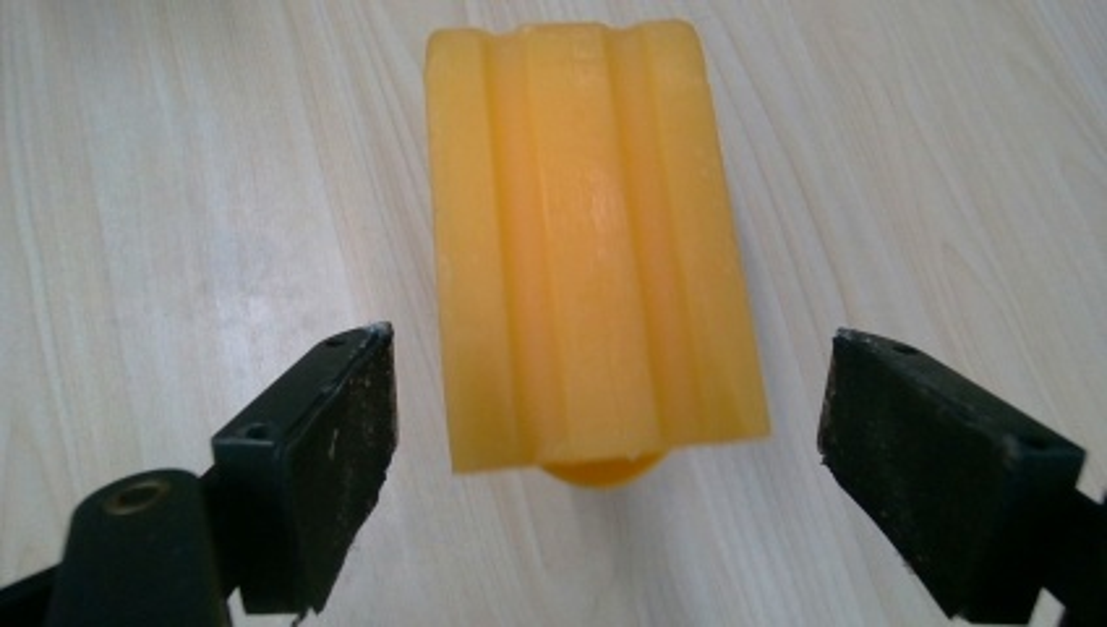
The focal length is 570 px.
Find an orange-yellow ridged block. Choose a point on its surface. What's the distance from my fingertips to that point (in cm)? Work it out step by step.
Where the fingertips would meet: pixel (597, 346), depth ~ 11.2 cm
Orange-yellow ridged block: pixel (601, 372), depth ~ 12.4 cm
Ahead = object depth - fingertip depth = 12.4 - 11.2 = 1.2 cm
Right of the fingertips ~ 0.2 cm
Down from the fingertips ~ 0.6 cm
Straight-line distance = sqrt(ahead**2 + right**2 + down**2) = sqrt(1.2**2 + 0.2**2 + 0.6**2) = 1.4 cm
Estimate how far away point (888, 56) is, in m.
0.248
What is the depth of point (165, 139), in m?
0.222
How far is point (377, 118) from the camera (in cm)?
22.9
